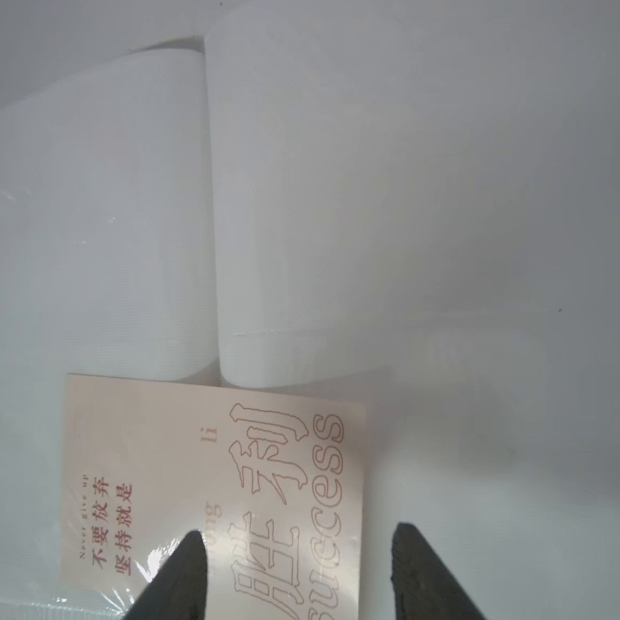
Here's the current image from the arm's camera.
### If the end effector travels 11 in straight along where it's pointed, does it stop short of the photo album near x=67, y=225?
no

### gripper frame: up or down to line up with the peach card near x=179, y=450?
down

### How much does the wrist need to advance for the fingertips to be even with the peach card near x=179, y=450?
7.0 cm

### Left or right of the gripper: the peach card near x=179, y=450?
left

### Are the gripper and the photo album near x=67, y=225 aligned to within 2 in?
no

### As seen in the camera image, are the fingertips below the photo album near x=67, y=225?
yes

